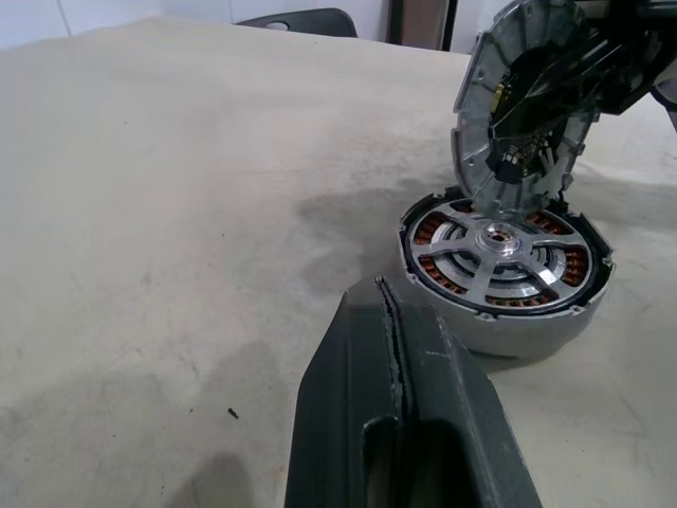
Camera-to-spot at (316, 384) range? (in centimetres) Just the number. 6.9
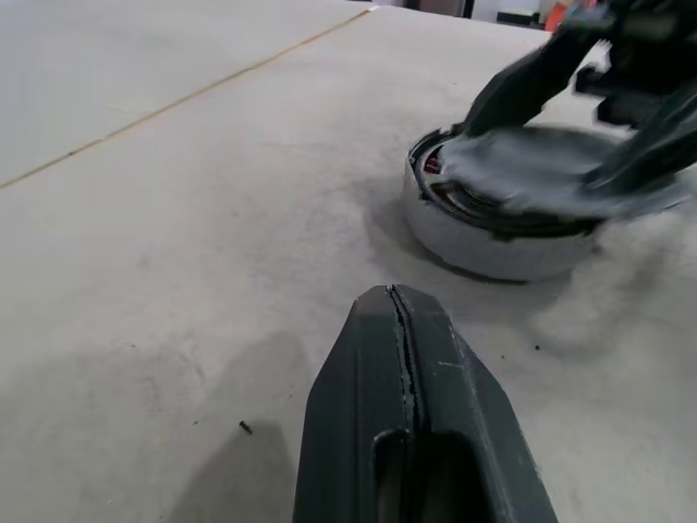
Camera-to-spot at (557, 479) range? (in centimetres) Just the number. 12.2
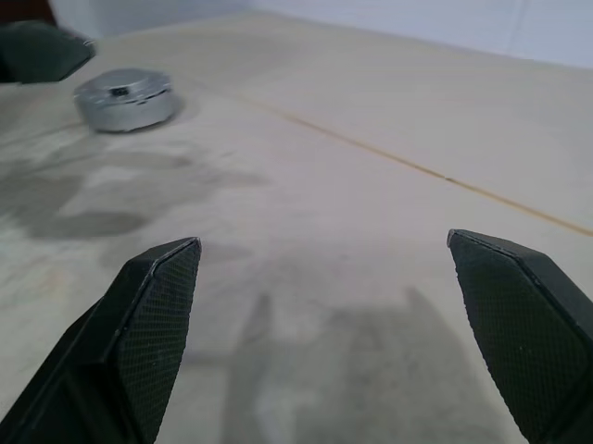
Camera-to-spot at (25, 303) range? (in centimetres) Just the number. 19.5
